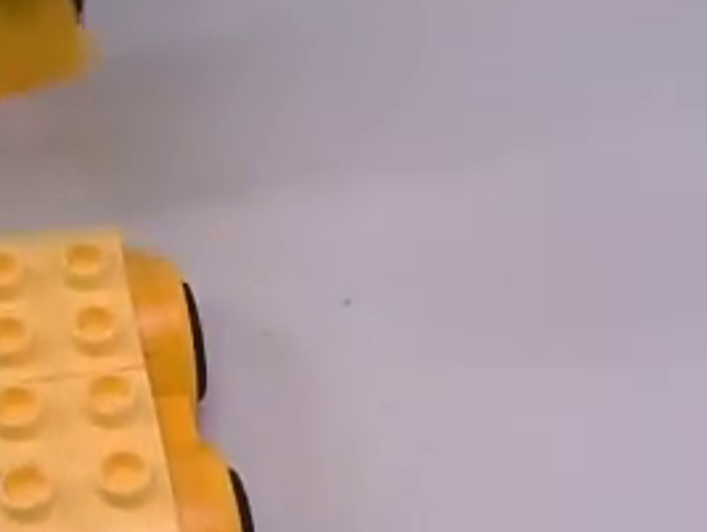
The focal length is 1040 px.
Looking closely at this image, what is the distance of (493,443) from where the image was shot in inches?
9.18

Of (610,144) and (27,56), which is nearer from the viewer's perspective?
(27,56)

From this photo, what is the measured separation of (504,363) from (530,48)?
128 mm

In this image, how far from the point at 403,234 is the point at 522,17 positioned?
0.11 m

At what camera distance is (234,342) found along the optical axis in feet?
0.79

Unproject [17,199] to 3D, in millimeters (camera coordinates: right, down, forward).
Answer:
(-86, -17, 261)

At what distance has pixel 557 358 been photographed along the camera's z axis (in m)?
0.25

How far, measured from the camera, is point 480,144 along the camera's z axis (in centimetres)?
30.4

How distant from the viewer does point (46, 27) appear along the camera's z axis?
9.18 inches

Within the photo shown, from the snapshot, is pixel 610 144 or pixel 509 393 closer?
pixel 509 393

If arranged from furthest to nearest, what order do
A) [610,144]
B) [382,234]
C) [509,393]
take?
[610,144]
[382,234]
[509,393]

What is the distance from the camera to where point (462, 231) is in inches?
10.96

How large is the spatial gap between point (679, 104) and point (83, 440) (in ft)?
0.74

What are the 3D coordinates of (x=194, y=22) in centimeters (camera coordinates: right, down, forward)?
(-4.9, -7.4, 32.4)

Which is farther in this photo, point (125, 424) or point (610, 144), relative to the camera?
point (610, 144)

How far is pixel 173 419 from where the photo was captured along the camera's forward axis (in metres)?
0.20

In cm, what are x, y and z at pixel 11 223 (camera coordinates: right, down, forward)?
(-8.6, -1.1, 25.6)

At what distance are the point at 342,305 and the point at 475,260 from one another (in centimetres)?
3.9

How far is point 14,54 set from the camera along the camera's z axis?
0.23 meters

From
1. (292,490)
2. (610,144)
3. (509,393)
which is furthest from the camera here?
(610,144)

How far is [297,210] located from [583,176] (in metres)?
0.08

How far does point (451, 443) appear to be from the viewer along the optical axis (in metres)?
0.23

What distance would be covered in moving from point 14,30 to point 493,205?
13.1 centimetres
